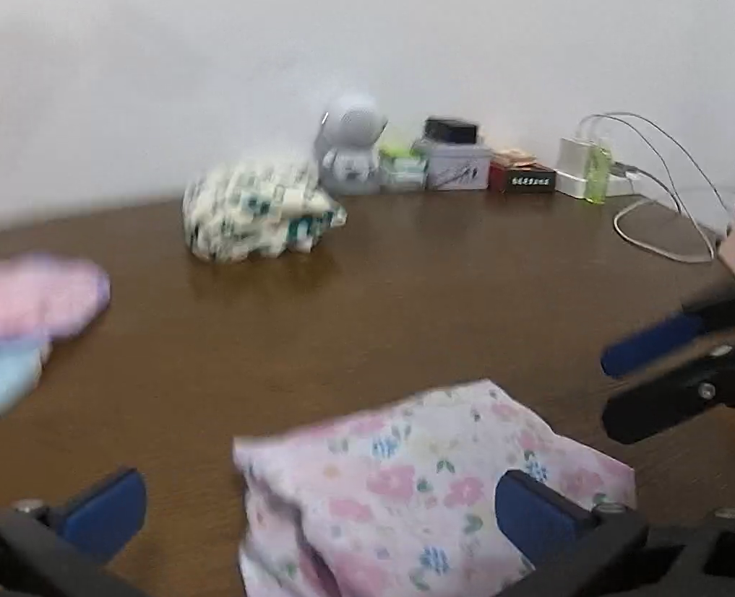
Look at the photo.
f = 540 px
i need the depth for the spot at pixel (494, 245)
approx. 562 mm
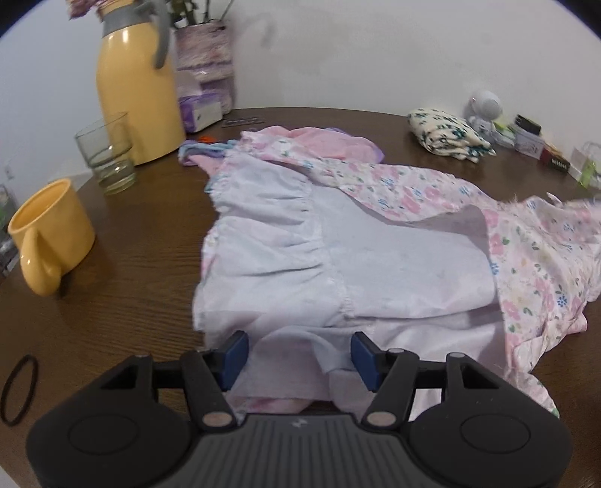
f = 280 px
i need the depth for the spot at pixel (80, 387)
approx. 149 mm
